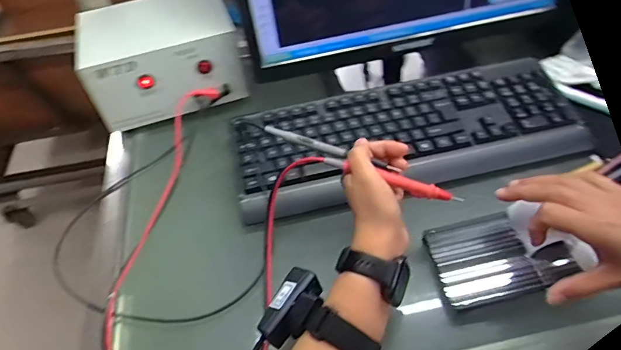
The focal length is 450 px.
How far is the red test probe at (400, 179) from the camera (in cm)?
45.2
